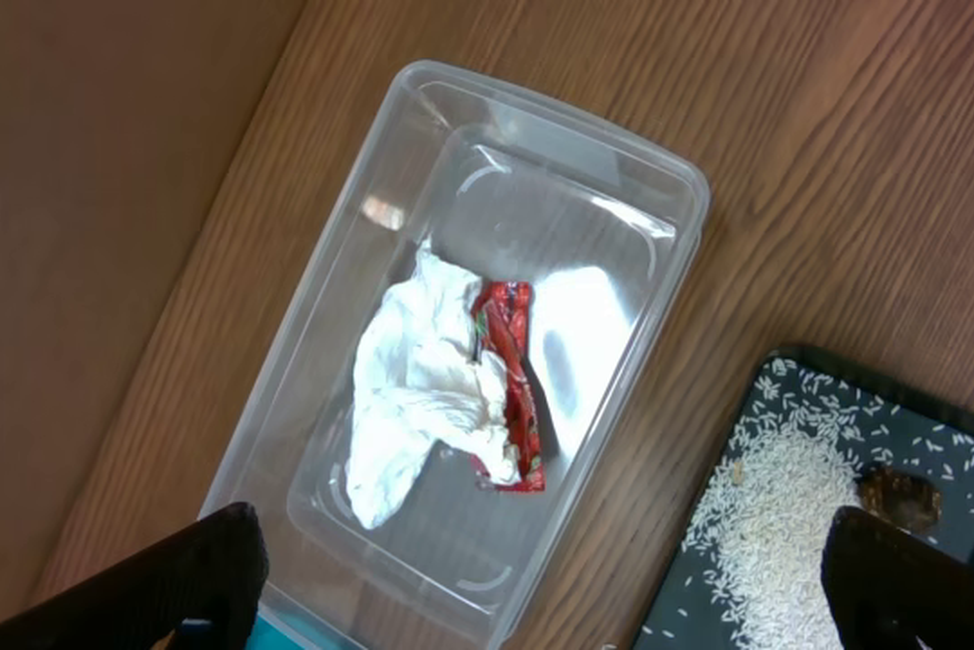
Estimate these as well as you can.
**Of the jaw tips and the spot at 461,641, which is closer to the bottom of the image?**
the spot at 461,641

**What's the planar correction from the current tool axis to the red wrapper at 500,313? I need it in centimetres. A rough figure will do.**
3 cm left / 8 cm down

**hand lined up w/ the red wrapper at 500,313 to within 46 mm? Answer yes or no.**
no

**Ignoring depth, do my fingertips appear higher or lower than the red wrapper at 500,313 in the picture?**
lower

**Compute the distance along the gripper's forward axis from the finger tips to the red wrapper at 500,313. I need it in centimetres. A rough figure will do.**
roughly 28 cm

